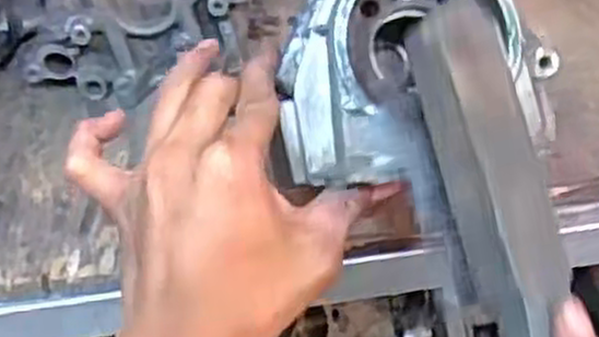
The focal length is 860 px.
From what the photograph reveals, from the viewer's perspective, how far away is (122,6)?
1.983 feet

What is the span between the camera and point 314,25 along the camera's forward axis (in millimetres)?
395

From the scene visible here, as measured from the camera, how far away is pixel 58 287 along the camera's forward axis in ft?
1.542

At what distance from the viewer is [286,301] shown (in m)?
0.366

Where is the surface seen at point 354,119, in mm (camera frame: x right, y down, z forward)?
(25, -22, 382)

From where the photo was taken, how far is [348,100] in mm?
382

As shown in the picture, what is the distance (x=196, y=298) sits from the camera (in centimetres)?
35.2

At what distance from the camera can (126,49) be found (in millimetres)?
587

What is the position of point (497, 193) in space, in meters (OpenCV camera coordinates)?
(0.073, 0.009, 0.313)

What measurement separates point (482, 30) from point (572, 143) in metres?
0.199

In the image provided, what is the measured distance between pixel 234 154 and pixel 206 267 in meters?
0.047

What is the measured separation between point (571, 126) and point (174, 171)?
28.0cm

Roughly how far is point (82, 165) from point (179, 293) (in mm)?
73

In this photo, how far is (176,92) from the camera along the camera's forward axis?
1.297ft

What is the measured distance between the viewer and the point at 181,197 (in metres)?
0.354

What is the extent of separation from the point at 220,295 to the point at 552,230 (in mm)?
134

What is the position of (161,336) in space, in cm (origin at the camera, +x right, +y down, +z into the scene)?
(-5.5, 6.7, 34.9)
